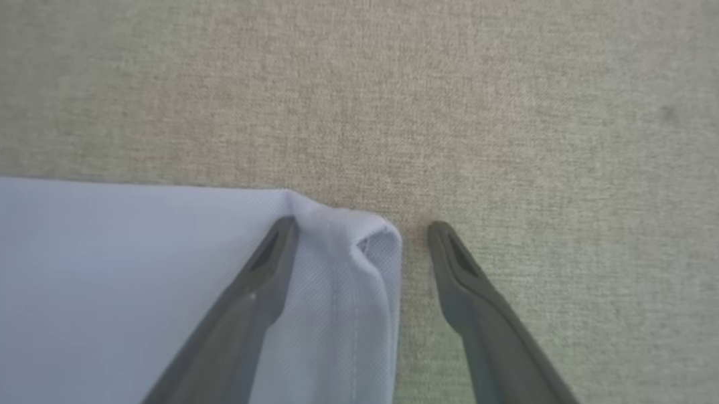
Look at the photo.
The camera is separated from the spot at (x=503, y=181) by 105 mm.
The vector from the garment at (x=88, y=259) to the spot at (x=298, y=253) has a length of 63 mm.
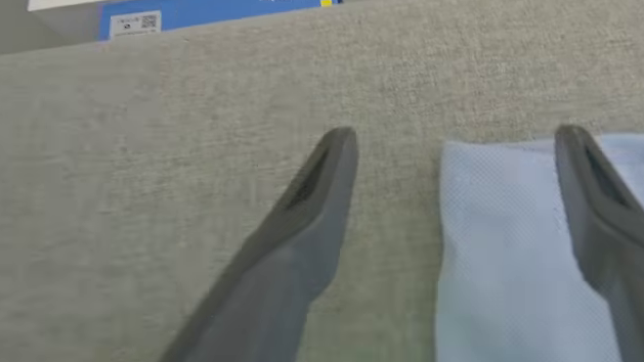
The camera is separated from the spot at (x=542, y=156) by 138 mm.
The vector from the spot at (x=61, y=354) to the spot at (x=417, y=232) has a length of 99 mm.
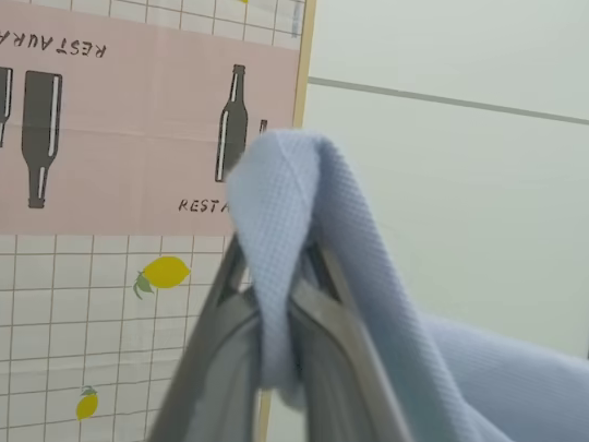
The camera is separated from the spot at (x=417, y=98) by 1150 mm.
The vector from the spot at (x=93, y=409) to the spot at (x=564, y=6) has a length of 1360 mm.
